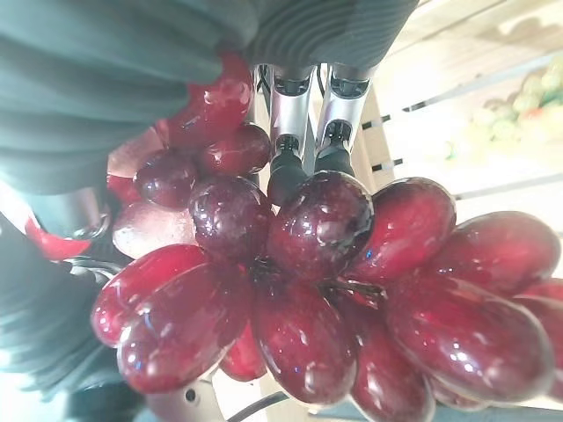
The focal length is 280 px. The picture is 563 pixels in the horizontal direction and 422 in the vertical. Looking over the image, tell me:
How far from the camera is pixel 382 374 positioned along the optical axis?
75 mm

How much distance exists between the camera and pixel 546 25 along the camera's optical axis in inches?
13.83

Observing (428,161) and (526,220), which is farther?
(428,161)

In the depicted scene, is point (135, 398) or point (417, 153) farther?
point (417, 153)

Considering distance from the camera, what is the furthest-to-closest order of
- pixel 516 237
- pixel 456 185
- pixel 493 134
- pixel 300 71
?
1. pixel 456 185
2. pixel 493 134
3. pixel 300 71
4. pixel 516 237

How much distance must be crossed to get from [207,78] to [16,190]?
2.05 inches

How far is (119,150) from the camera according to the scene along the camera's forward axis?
10.1 centimetres

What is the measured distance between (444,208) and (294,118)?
0.080 m

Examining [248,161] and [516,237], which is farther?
[248,161]

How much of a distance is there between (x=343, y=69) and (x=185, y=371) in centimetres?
11.1

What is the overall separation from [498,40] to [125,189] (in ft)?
1.689

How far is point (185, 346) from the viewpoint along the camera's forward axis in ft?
0.223

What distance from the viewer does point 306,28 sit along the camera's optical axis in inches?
3.05

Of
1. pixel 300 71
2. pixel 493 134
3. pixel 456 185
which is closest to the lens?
pixel 300 71

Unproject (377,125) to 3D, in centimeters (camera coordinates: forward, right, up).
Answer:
(48.8, 18.9, 16.9)

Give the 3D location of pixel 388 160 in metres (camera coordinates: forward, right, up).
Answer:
(0.487, 0.207, 0.108)

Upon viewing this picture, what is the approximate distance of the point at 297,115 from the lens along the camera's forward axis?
13.2 centimetres

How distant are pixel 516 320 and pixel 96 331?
0.360 feet

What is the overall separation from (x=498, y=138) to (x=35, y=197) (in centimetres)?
48.6

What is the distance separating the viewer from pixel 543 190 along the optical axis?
0.376 meters

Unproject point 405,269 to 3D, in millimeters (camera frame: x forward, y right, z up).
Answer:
(77, 37, -13)

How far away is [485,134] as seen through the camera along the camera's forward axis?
38.3 centimetres

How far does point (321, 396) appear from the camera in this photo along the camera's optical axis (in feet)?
0.236
